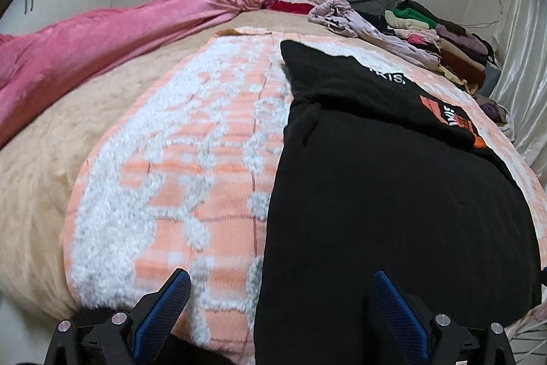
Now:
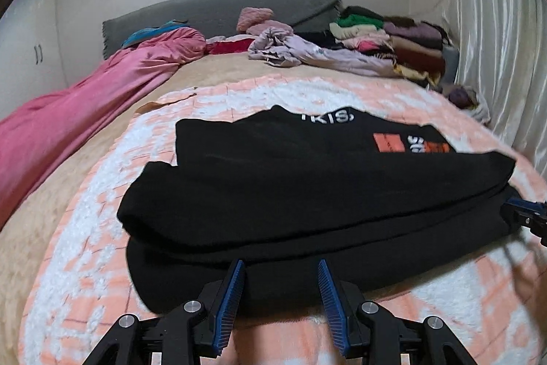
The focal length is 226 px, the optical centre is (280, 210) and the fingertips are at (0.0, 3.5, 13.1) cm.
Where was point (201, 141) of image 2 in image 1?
[307, 56]
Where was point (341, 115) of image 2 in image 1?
[397, 77]
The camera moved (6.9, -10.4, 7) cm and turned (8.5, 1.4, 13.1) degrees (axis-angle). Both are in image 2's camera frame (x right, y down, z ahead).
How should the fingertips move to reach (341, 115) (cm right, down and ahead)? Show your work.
Same point in image 1: (397, 77)
Lens distortion: too large to triangulate
Depth ≈ 30.8 cm
Right of the camera ≈ 9.2 cm
Down from the camera ≈ -14.1 cm
Offset = (right, down, depth) - fingertips = (9.2, -14.1, 30.8) - (0.0, 3.5, 13.1) = (9.2, -17.6, 17.7) cm
Between the fingers? no
